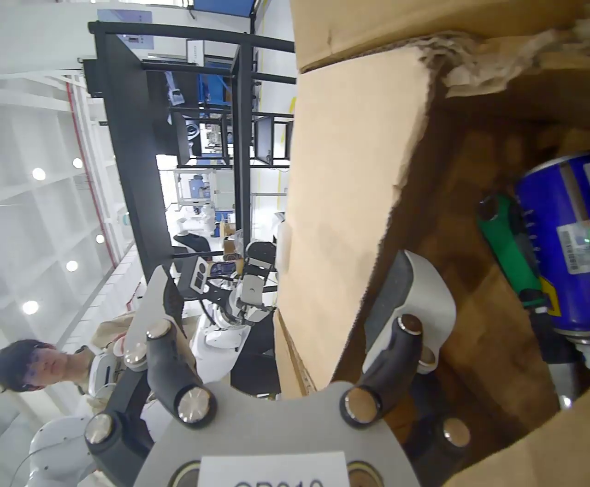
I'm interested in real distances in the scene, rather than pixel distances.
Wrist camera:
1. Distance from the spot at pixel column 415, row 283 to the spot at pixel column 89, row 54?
458.7 cm
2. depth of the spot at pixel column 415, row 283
8.0 cm
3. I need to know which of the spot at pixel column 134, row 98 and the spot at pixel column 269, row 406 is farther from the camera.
The spot at pixel column 134, row 98
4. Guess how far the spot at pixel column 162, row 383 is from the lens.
6.4 cm
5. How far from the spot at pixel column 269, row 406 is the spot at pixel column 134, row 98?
86.0 cm
